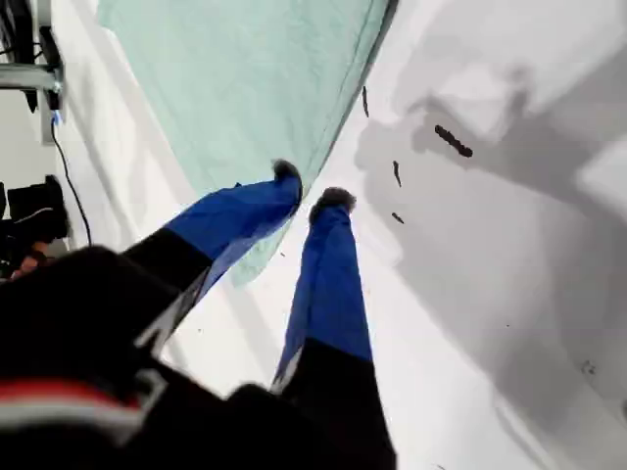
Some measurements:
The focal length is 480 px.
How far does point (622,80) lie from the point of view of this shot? The camera sees point (622,80) at a depth of 0.101 m.
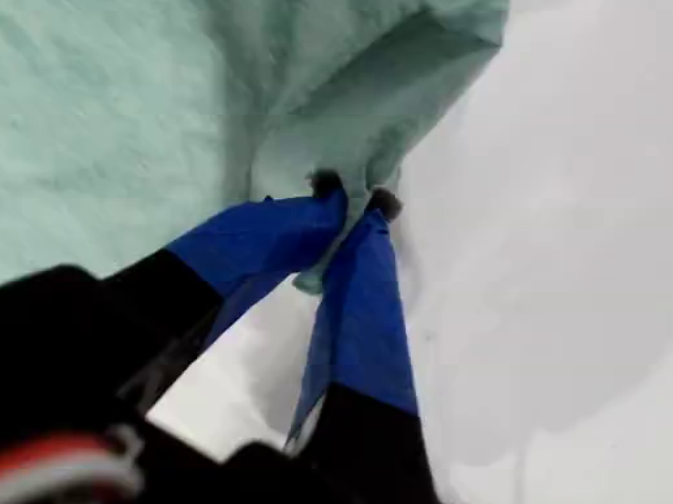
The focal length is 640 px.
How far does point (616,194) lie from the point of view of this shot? The camera sees point (616,194) at a depth of 0.200 m.
